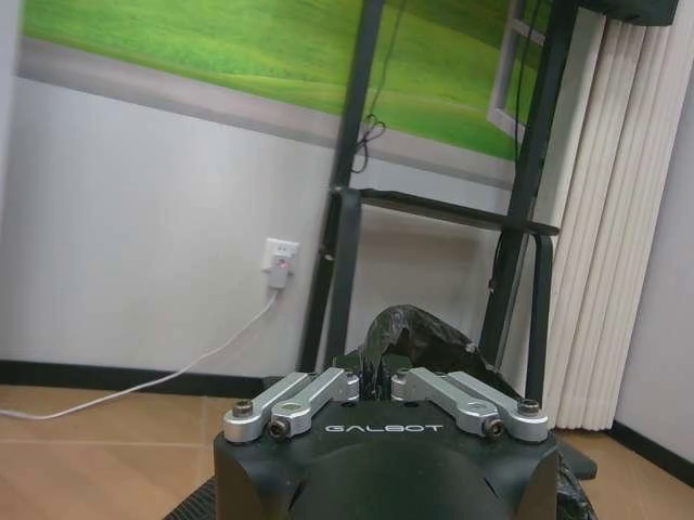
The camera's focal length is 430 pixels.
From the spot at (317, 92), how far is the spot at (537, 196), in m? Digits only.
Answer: 0.702
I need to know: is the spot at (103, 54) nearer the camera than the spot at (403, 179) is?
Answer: Yep
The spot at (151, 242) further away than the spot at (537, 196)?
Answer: Nope
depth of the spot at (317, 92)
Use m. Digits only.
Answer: 1.079
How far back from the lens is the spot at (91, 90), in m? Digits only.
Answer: 0.941
